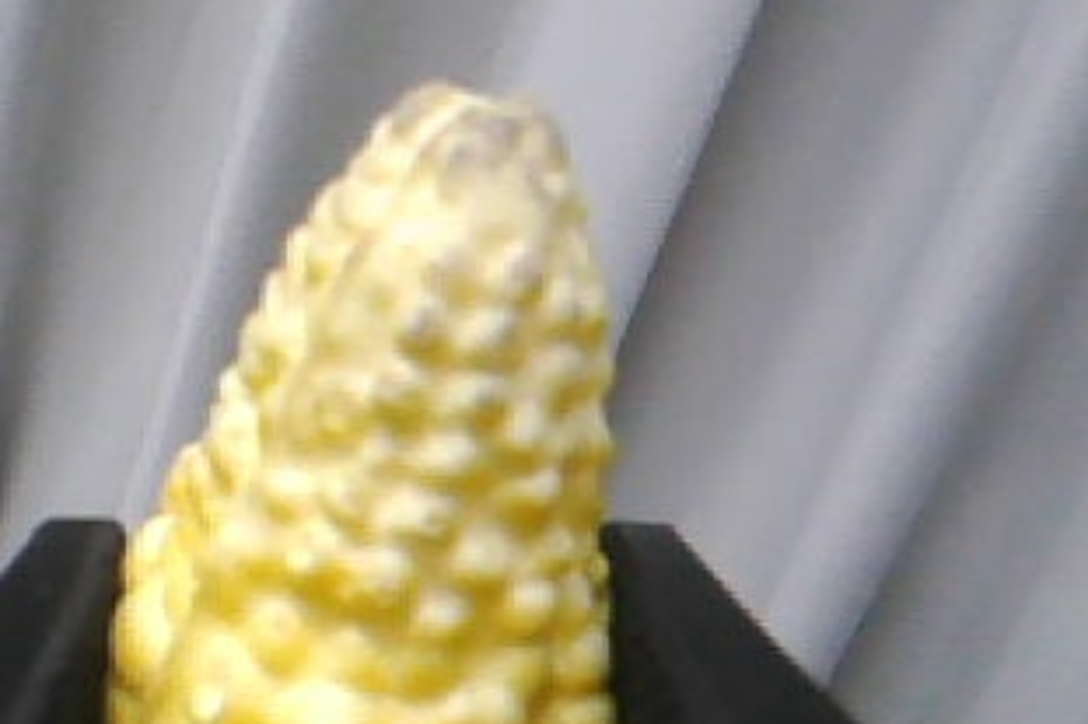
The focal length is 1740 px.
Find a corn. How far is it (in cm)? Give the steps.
Position in the image: (358, 708)
Endpoints: (123, 595), (602, 605)
Size in the image = √((602 − 123)² + (605 − 595)²) = 479 px
Physical size ≈ 2.8 cm
Distance from the camera = focal length × physical size / size in the image = 1740 × 2.8 / 479 = 10.2 cm
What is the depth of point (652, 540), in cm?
10.9
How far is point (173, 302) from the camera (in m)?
0.740
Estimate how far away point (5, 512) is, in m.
0.821
